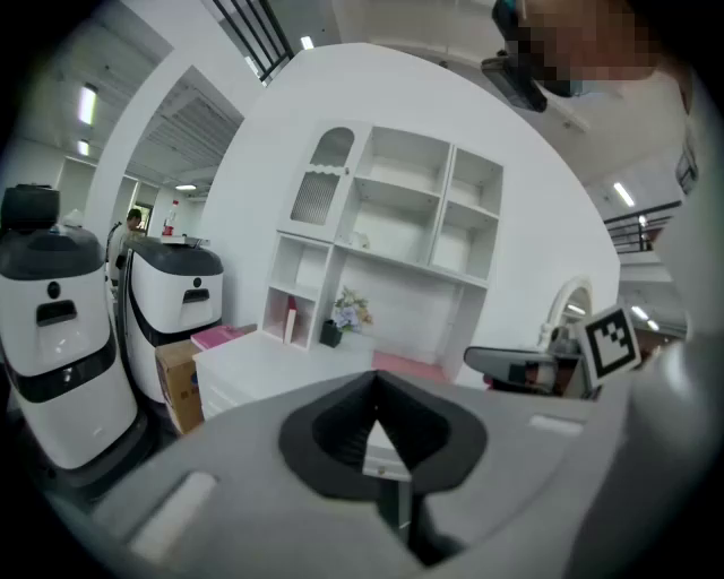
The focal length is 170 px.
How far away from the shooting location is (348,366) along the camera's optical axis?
0.708 meters

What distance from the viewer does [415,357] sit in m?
0.931

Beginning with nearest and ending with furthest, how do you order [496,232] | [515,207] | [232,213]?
1. [496,232]
2. [515,207]
3. [232,213]

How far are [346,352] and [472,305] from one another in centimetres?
66.3

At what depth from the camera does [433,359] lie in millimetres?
919

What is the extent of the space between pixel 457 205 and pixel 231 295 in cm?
150.5

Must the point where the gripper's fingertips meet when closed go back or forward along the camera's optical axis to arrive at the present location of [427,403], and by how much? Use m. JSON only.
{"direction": "back", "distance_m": 0.047}

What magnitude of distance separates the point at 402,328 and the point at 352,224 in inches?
24.86

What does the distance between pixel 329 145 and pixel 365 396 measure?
3.162ft

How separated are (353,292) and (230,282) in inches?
36.85

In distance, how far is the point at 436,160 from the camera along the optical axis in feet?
2.498

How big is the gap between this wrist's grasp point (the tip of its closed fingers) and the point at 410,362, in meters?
0.872

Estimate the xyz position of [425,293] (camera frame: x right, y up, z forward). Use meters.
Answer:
(0.334, -0.027, 0.908)

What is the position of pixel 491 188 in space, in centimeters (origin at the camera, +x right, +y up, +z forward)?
(66.4, 52.8, 70.0)

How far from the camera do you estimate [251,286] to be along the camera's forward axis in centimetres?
103.9

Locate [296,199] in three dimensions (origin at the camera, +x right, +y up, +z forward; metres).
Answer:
(-0.313, 0.409, 0.703)

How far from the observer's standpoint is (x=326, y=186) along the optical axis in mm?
683

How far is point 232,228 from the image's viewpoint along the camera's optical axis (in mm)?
1041

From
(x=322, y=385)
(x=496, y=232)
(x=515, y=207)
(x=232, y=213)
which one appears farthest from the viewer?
(x=232, y=213)

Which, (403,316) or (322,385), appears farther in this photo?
(403,316)

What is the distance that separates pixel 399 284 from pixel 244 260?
1043 mm

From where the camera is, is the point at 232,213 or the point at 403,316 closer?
the point at 403,316

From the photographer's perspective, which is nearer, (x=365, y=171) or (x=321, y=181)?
(x=321, y=181)

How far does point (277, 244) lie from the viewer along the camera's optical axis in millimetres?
739

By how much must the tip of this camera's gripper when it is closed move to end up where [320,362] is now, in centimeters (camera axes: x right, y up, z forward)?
(-19.8, -26.4, 57.5)

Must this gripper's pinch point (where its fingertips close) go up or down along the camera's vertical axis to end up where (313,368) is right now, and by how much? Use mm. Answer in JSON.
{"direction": "down", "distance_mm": 265}

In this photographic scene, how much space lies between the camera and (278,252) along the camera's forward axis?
0.761m
